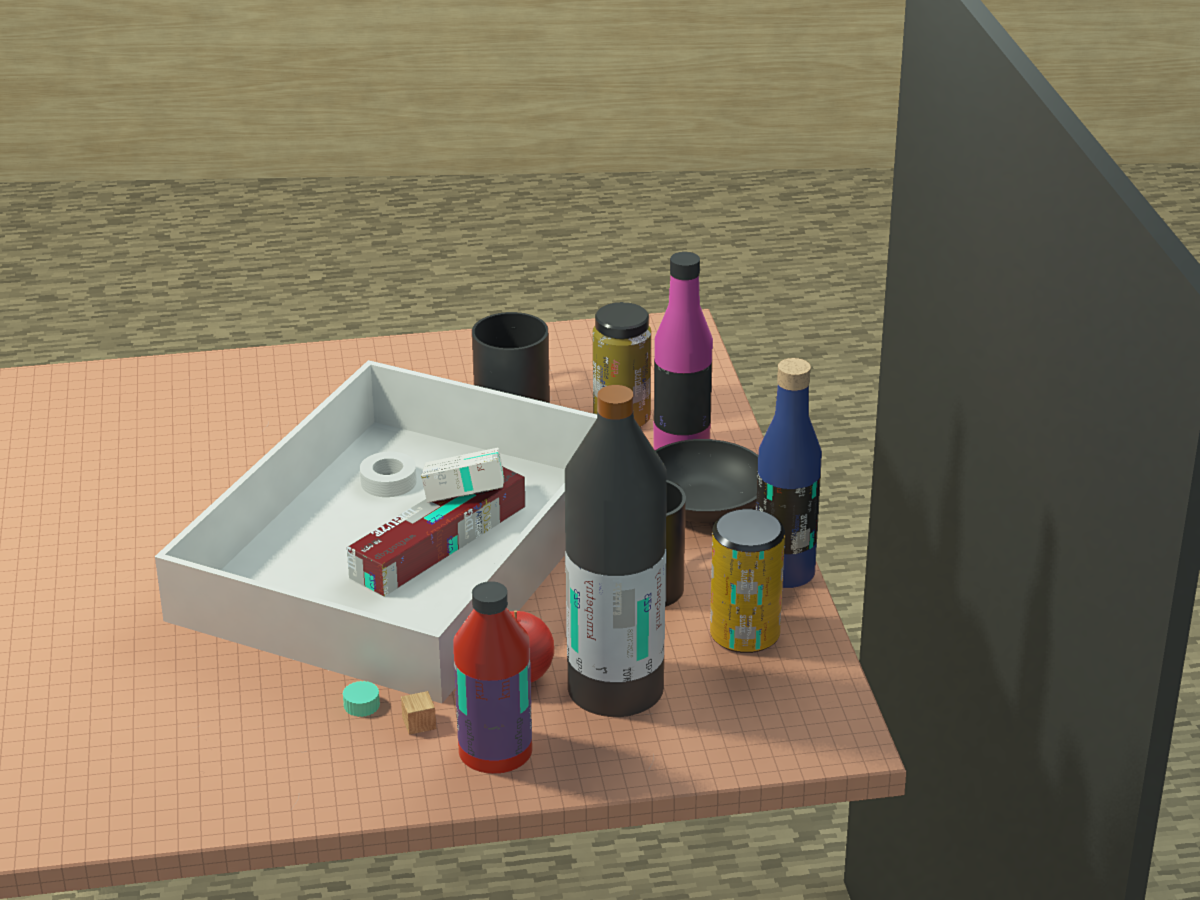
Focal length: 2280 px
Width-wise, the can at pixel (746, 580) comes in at 0.2 ft.
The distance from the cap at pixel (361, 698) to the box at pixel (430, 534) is 0.7 ft.
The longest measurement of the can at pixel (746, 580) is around 0.4 ft.
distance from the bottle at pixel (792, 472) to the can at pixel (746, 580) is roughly 0.4 ft
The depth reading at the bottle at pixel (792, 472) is 7.0 ft.
